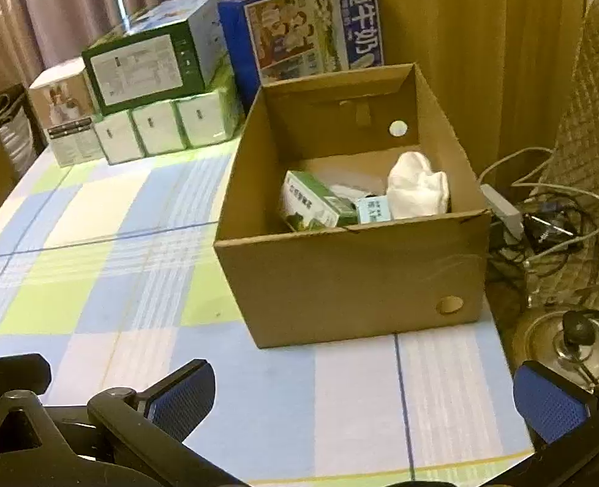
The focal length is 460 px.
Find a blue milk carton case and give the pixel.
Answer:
(305,27)

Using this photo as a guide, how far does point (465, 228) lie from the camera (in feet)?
1.071

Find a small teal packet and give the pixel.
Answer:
(373,209)

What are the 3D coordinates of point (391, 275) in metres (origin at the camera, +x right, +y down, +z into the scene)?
(0.073, 0.026, 0.361)

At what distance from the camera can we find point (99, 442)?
80mm

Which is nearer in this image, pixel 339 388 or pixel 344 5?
pixel 339 388

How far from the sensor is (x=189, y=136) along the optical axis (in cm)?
76.3

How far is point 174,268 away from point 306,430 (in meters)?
0.281

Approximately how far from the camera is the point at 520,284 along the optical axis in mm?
819

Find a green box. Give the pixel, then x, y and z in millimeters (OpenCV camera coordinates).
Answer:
(155, 60), at (-240, -292, 677)

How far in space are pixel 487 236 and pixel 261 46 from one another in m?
0.518

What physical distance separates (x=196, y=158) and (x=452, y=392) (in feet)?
1.849

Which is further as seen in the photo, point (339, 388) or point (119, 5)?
point (119, 5)

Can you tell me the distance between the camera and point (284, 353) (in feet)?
1.378

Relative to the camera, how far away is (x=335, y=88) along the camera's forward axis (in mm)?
591

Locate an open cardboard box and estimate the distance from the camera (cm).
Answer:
(354, 272), 35.9 cm

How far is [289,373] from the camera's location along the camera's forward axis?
402 mm

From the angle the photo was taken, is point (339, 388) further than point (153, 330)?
No

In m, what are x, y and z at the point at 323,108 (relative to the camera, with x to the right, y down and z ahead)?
(0.029, -0.186, 0.612)

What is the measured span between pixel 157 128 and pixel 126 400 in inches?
28.78

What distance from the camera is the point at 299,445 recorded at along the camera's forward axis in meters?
0.345

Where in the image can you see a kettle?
[580, 345]

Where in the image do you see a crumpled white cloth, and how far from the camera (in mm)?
(418, 186), 476 mm
